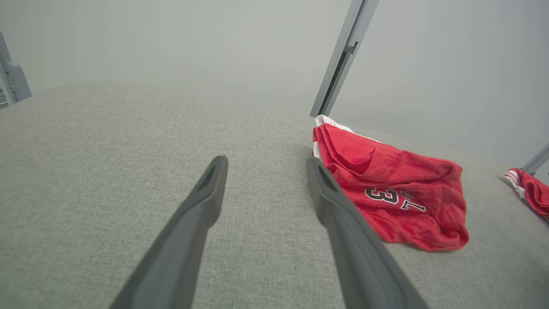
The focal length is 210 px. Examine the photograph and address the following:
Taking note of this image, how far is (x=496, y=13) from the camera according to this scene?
604 mm

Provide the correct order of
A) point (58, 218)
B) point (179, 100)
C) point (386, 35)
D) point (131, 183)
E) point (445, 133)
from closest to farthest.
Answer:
point (58, 218) < point (131, 183) < point (179, 100) < point (386, 35) < point (445, 133)

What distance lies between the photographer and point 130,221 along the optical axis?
0.17 meters

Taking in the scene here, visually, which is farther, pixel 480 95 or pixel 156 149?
pixel 480 95

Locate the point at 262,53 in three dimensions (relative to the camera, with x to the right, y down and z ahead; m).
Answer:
(-0.041, -0.279, 0.634)

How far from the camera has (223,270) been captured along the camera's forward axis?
0.15 m

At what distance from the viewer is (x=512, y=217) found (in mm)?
293

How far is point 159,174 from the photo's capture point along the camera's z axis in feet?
0.70

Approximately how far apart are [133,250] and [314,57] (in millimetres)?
649

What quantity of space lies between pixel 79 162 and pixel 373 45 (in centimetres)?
74.1

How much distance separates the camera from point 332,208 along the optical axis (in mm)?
74

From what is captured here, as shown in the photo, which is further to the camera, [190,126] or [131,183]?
[190,126]

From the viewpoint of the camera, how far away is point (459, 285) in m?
0.19

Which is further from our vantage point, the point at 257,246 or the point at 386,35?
the point at 386,35

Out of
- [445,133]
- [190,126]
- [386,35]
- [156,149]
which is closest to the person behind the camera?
[156,149]

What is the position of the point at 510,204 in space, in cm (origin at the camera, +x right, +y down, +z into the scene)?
(37.4, 9.2, 32.2)

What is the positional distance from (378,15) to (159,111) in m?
0.64

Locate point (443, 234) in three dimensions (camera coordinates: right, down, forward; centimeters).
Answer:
(17.0, 9.0, 21.2)

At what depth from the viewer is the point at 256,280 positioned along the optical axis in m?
0.15

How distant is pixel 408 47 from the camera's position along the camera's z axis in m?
0.66

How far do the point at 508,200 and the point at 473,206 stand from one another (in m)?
0.11

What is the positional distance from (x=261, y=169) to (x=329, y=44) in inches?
21.07

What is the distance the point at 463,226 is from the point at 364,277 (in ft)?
0.74
